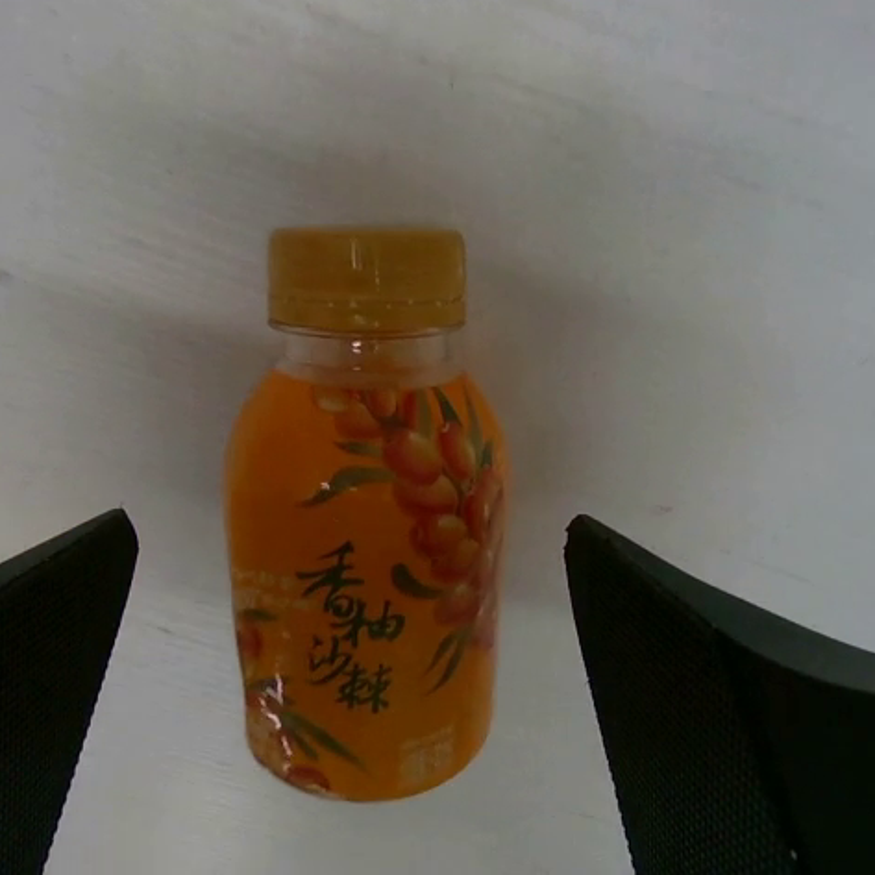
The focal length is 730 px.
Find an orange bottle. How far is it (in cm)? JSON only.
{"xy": [365, 509], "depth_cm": 13.3}
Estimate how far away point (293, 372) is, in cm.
14.0
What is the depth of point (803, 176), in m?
0.149
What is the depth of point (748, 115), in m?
0.143
